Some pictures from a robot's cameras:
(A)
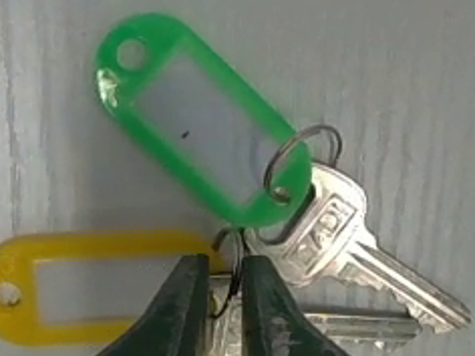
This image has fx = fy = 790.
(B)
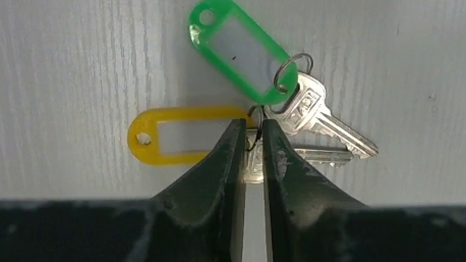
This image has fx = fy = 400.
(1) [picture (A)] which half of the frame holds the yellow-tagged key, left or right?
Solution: left
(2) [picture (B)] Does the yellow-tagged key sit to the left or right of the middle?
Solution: left
